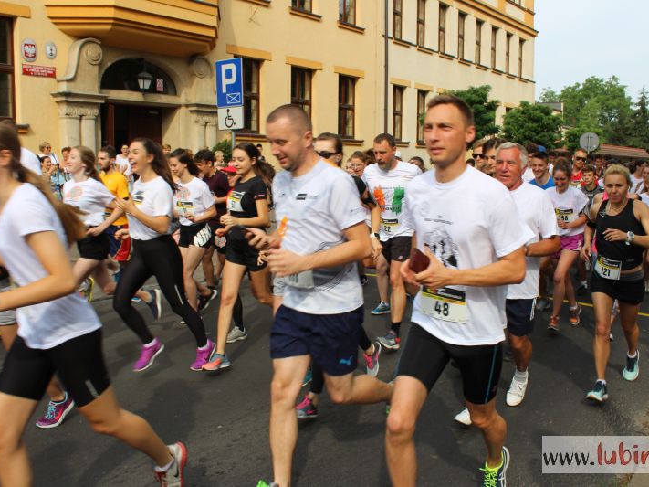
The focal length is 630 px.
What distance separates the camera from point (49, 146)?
531 inches

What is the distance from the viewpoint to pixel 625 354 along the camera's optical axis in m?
6.34

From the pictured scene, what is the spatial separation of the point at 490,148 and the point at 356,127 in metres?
16.7

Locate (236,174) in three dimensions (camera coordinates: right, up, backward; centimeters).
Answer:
(-87, 69, -629)

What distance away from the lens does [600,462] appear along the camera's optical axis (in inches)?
159

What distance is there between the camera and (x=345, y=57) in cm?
2289

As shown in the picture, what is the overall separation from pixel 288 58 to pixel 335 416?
17261mm

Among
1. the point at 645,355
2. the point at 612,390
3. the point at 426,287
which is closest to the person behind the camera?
the point at 426,287

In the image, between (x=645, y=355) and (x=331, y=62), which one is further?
(x=331, y=62)

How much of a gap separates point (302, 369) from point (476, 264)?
1.12 metres

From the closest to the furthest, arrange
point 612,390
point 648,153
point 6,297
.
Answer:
point 6,297, point 612,390, point 648,153

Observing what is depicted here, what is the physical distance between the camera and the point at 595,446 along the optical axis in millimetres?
4221

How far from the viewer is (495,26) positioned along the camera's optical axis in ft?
114

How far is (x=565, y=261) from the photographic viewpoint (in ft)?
23.5

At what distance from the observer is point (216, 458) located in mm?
3992

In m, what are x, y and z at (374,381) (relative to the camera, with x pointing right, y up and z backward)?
(0.29, -0.80, -3.65)

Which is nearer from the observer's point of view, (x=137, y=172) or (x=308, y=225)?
(x=308, y=225)

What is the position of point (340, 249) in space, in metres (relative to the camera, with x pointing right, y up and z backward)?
(0.09, -0.03, -3.35)

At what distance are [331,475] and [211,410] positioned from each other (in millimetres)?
1360

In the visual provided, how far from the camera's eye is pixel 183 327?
23.9ft

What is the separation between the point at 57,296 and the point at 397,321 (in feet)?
13.3

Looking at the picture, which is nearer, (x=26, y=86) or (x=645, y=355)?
(x=645, y=355)

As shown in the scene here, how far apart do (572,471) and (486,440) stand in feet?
3.17
